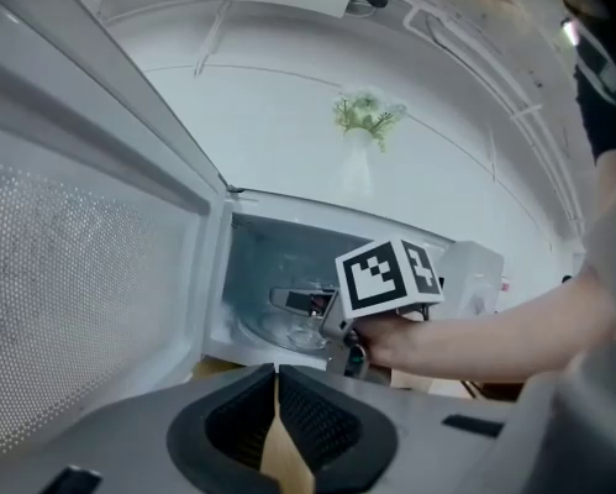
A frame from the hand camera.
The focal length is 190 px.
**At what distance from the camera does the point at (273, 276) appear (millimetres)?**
485 millimetres.

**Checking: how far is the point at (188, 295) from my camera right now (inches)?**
6.7 inches.

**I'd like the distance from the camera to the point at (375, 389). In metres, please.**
0.069 metres.

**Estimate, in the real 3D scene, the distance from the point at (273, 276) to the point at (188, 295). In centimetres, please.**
31.9 centimetres.

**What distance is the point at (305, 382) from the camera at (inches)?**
3.0 inches.

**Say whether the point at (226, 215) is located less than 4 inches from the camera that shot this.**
Nope.

